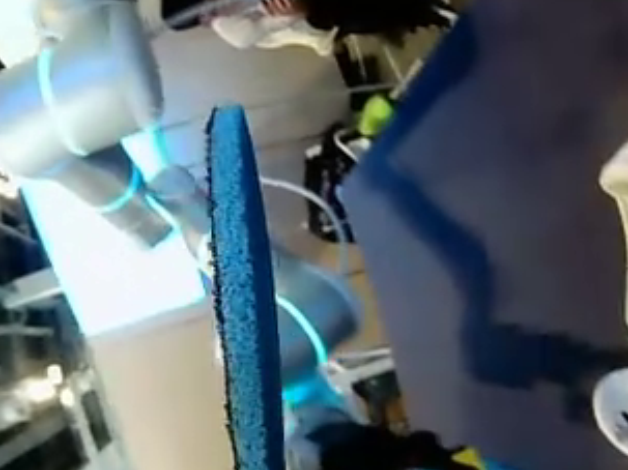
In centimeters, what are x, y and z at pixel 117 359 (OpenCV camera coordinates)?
(-108.3, 66.1, 216.8)

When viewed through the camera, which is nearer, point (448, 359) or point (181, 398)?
point (448, 359)

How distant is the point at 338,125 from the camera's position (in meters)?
1.931

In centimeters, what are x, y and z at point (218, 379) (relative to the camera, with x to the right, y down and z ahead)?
(-52.9, 80.2, 230.5)

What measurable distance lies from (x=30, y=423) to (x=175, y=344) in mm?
4550

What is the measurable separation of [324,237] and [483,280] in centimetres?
158.9

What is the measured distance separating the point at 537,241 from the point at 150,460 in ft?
8.126

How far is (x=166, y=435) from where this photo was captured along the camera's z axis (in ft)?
7.288

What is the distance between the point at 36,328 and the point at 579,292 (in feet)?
23.457

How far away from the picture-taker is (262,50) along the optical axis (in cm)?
233.5

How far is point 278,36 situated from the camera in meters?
1.946

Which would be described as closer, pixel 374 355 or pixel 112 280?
pixel 112 280

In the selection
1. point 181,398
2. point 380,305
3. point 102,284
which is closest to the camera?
point 380,305

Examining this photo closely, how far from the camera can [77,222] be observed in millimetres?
1699

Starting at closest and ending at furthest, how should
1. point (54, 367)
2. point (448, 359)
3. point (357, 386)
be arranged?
point (448, 359) < point (357, 386) < point (54, 367)

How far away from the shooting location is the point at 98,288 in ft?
6.036

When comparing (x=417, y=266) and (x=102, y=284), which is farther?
(x=102, y=284)

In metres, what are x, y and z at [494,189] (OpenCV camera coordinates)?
(0.236, -0.066, 0.541)

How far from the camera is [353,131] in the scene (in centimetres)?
182.4

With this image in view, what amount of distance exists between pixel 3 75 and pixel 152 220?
32.6cm

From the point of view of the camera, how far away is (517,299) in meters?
0.541

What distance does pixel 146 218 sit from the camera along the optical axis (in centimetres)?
59.8

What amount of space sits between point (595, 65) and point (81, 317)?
2.103 m
